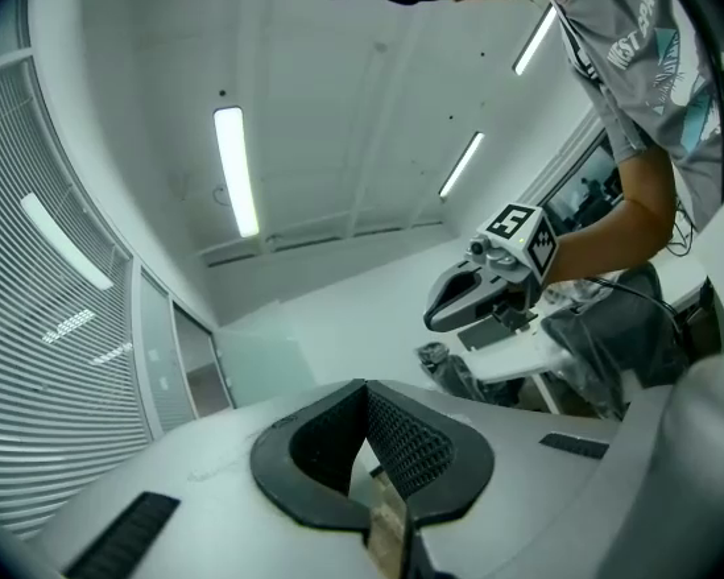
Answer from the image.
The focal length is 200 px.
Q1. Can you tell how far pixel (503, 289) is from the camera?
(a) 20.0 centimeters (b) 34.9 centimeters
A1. a

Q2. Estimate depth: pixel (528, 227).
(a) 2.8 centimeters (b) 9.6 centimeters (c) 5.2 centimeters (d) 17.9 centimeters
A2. d

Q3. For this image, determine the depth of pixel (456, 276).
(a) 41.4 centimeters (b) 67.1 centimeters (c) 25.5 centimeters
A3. c

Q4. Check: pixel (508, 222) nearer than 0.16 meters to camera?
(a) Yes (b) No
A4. b

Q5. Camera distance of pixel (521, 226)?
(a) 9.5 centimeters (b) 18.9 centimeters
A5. b

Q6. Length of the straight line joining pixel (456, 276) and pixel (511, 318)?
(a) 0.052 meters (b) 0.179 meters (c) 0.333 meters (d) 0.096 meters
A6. d

